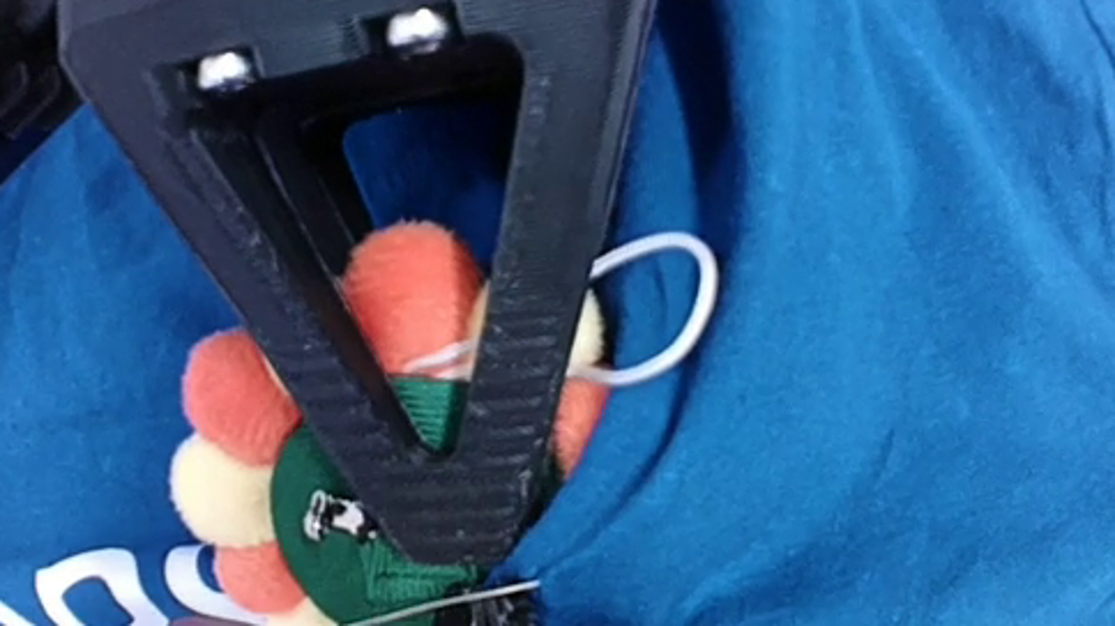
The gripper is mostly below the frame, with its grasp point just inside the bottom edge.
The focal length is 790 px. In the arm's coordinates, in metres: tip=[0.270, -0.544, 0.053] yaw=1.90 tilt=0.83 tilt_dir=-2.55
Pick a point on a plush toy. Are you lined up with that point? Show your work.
Plush toy: at (302, 560)
Going straight down, the gripper lands at: (529, 595)
Gap right in the picture ≈ -0.025 m
Gap up in the picture ≈ 0.007 m
Picture right, in the arm's axes = (cos(yaw), sin(yaw)) = (cos(1.90), sin(1.90)) = (-0.323, 0.946)
Picture up, in the arm's axes = (-sin(yaw), cos(yaw)) = (-0.946, -0.323)
Move = gap right × picture right + gap up × picture up = -0.025 × (-0.323, 0.946) + 0.007 × (-0.946, -0.323) = (0.001, -0.026) m
New position = tip + move = (0.270, -0.544) + (0.001, -0.026) = (0.271, -0.570) m
Length of the move = √(0.001² + (-0.026)²) = 0.026 m
Lined up (within 0.02 m)? 0.026 ≥ 0.02, so no
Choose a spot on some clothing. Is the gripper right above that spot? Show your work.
Clothing: at (901, 535)
Going straight down, the gripper lands at: (529, 595)
Gap right in the picture ≈ 0.060 m
Gap up in the picture ≈ 0.007 m
Picture right, in the arm's axes = (cos(yaw), sin(yaw)) = (cos(1.90), sin(1.90)) = (-0.323, 0.946)
Picture up, in the arm's axes = (-sin(yaw), cos(yaw)) = (-0.946, -0.323)
Move = gap right × picture right + gap up × picture up = 0.060 × (-0.323, 0.946) + 0.007 × (-0.946, -0.323) = (-0.026, 0.054) m
New position = tip + move = (0.270, -0.544) + (-0.026, 0.054) = (0.244, -0.490) m
Length of the move = √((-0.026)² + 0.054²) = 0.060 m
Lined up (within 0.02 m)? 0.060 ≥ 0.02, so no
